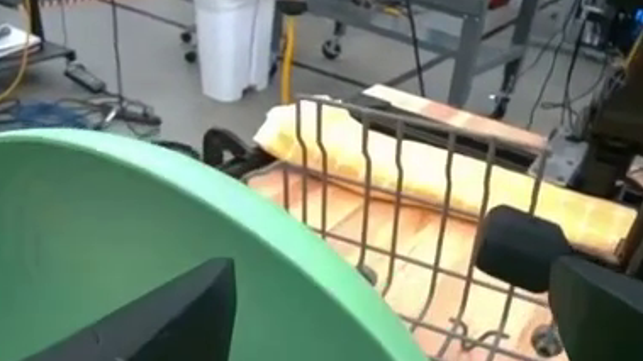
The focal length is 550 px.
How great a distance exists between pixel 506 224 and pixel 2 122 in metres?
2.686

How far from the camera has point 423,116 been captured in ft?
2.753

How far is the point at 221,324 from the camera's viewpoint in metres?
0.099

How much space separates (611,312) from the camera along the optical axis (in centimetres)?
8.3

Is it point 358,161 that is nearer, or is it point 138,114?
point 358,161

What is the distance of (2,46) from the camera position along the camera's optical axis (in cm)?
276.7

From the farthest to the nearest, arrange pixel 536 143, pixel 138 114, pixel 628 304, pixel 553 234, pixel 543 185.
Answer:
1. pixel 138 114
2. pixel 536 143
3. pixel 543 185
4. pixel 553 234
5. pixel 628 304

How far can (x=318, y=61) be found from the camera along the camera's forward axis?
11.351ft

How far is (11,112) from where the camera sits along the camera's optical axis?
2.563m

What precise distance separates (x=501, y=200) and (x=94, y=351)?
24.22 inches

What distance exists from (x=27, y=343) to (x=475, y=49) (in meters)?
2.419

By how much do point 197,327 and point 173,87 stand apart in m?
3.107

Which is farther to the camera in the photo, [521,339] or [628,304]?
[521,339]

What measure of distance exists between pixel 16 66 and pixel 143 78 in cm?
61.6

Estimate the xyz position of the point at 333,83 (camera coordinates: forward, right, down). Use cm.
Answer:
(325.1, 7.5, -56.7)

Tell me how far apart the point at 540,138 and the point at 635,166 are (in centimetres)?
19.1

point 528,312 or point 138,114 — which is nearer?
point 528,312

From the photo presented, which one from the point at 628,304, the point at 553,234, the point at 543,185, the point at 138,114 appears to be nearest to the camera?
the point at 628,304

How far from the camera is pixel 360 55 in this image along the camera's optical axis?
3.611m

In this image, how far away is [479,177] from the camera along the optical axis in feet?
2.198

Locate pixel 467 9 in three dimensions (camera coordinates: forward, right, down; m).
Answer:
(2.321, 0.623, -0.728)

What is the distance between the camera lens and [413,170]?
68.2 cm

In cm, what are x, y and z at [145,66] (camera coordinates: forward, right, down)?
(324.6, -101.9, -65.8)
